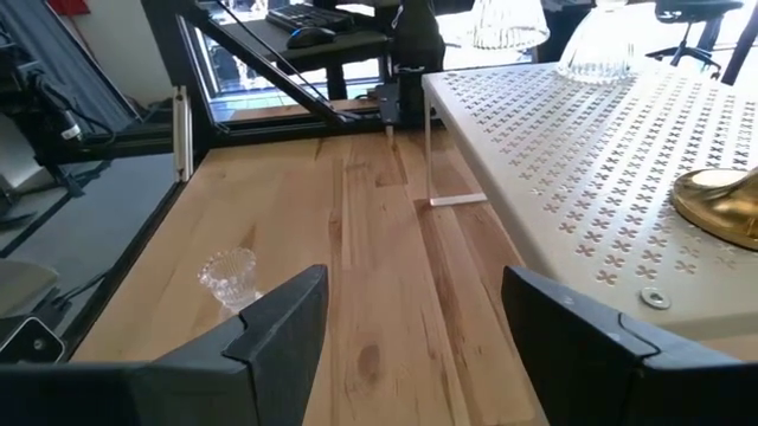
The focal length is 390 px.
Looking down the gripper's axis, the fingertips are behind the shiny brass candlestick by 0.07m.
Seen from the wrist camera, the shiny brass candlestick is offset from the fingertips by 0.14m right.
